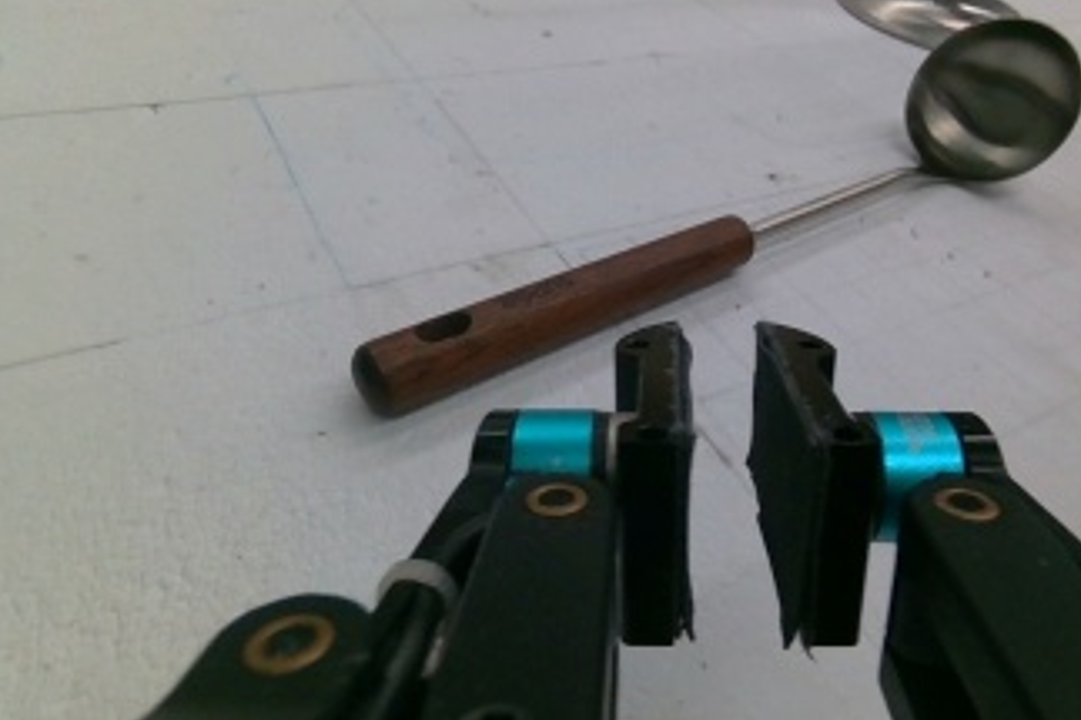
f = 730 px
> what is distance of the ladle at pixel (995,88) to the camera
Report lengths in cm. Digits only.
29.7
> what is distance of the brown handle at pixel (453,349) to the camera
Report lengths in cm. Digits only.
17.4
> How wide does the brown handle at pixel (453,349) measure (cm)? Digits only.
1.8
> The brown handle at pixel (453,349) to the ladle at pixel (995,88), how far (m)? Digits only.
0.251
